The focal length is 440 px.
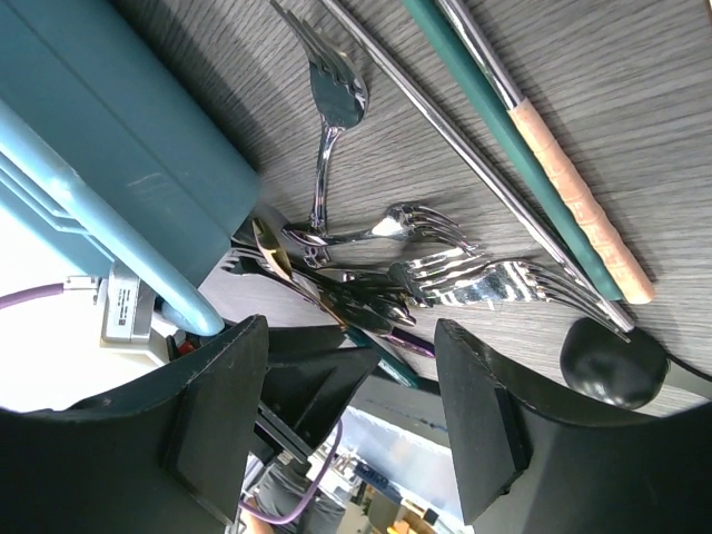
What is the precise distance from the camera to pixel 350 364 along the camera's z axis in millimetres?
293

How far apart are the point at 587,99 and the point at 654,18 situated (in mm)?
23

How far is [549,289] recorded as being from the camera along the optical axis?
0.177 metres

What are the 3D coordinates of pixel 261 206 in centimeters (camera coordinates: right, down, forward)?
(-6.4, -4.0, 29.3)

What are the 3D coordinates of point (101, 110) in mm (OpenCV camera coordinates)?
(-103, -63, 174)

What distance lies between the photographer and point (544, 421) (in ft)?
0.200

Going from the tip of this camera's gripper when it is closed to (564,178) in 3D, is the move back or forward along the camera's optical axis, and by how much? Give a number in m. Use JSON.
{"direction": "back", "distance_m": 0.020}

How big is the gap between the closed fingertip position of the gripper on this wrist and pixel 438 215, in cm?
6.5

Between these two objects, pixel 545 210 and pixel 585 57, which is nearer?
pixel 585 57

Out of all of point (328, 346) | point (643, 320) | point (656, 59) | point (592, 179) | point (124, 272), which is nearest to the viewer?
point (656, 59)

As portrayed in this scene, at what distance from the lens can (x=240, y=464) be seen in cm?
11.3

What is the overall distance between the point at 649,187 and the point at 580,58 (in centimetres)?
4.2

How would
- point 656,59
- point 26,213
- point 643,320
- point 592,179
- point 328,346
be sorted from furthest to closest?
point 26,213
point 328,346
point 643,320
point 592,179
point 656,59

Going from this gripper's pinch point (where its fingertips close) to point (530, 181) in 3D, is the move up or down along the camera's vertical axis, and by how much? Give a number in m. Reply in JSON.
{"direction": "up", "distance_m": 0.045}

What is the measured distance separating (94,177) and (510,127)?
14.7 centimetres

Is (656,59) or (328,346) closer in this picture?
(656,59)

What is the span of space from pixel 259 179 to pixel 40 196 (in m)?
0.226

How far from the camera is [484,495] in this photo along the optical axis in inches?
3.51

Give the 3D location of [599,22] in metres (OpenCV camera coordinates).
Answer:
(0.056, -0.057, 0.100)

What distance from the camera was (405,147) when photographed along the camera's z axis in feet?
0.555

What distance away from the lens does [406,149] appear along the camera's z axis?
17.0 centimetres

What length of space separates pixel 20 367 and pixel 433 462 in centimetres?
67.4

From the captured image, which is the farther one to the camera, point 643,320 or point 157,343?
point 157,343

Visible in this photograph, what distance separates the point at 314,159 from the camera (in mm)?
214

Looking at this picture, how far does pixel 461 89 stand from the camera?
0.136 meters

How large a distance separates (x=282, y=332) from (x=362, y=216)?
13.8 centimetres

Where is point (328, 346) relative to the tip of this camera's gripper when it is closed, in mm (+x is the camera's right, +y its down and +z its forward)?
(-19, 43, 183)
